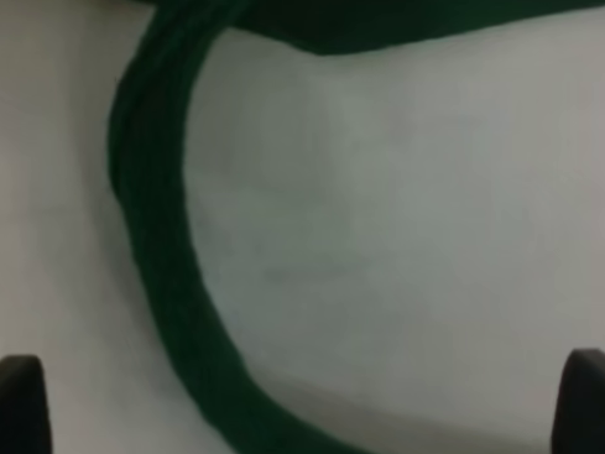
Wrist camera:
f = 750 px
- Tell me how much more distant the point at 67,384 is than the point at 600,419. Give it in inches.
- About 3.1 in
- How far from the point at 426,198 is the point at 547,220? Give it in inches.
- About 1.1 in
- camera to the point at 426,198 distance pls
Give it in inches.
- About 6.6 in
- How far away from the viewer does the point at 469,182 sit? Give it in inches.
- About 6.6 in
